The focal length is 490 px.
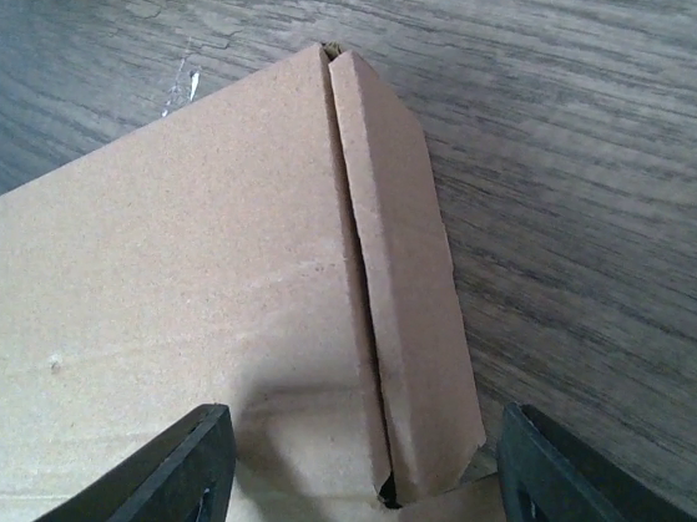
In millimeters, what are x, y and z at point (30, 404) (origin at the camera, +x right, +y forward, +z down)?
(-84, 129, 38)

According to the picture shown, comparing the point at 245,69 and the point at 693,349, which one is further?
the point at 245,69

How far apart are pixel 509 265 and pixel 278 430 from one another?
75 mm

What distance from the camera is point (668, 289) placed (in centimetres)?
11.3

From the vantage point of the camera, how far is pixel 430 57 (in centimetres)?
14.5

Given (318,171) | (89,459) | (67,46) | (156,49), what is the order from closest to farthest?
(318,171) < (89,459) < (156,49) < (67,46)

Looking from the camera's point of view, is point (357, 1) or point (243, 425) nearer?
point (243, 425)

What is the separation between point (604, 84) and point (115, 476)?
0.444 feet

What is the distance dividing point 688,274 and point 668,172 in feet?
0.082

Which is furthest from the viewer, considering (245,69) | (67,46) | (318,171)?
(67,46)

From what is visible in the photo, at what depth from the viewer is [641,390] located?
115 millimetres

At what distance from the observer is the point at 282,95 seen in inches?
4.00

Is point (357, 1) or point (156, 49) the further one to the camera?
point (156, 49)

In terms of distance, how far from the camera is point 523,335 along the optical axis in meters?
0.128

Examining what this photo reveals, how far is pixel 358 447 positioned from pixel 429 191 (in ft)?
0.239

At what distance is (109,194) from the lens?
0.124 metres

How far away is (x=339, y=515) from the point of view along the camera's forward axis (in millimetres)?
84

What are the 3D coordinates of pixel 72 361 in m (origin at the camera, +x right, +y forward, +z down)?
(-0.069, 0.123, 0.025)

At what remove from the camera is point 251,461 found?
9.4cm

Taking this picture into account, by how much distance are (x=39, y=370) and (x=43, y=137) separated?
0.154 m

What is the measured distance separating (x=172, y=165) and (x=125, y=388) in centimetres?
5.3

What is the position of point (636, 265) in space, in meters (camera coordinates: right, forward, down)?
(0.070, 0.117, 0.001)

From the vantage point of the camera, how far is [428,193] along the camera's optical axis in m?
0.129
